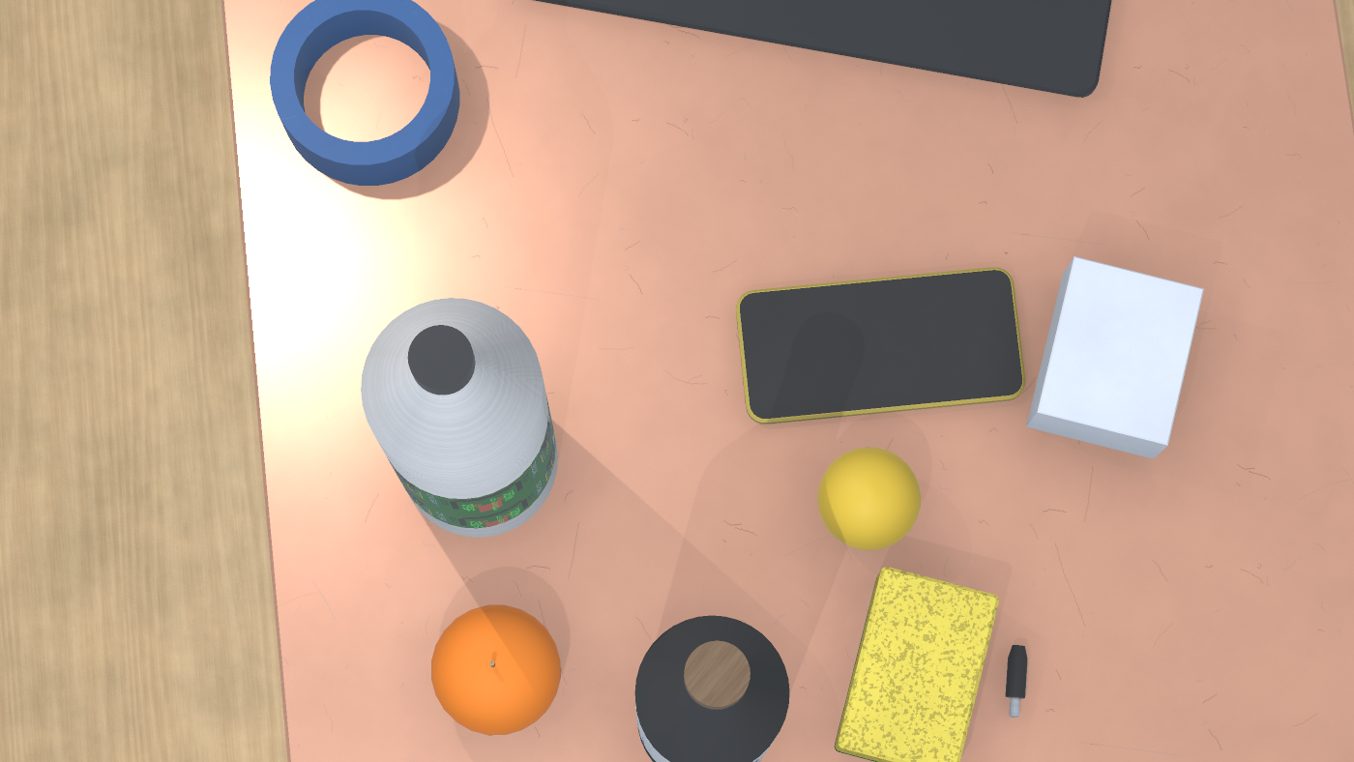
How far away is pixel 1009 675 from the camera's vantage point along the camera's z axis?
65.30 inches

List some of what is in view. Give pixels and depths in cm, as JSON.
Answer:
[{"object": "plug", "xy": [1016, 678], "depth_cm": 165.6}]

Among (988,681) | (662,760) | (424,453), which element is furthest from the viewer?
(988,681)

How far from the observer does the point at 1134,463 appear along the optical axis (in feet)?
5.541

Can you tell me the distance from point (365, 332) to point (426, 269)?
50 mm

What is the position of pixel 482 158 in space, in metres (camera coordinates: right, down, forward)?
(-0.111, -0.127, 1.717)

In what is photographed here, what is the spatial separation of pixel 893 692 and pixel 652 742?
0.643ft

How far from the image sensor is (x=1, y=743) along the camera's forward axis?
7.524 ft

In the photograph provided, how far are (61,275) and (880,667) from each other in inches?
38.12

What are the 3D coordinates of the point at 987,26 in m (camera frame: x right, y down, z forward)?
(0.177, -0.202, 1.721)

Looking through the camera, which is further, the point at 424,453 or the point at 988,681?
the point at 988,681

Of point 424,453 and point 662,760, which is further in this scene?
point 662,760

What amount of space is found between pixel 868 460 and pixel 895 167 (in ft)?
0.606

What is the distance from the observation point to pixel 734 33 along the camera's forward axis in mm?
1724

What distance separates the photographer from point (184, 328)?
2.351 m

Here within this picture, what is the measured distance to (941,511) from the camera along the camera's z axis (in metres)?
1.683

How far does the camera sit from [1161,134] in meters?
1.723

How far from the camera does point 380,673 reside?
65.55 inches
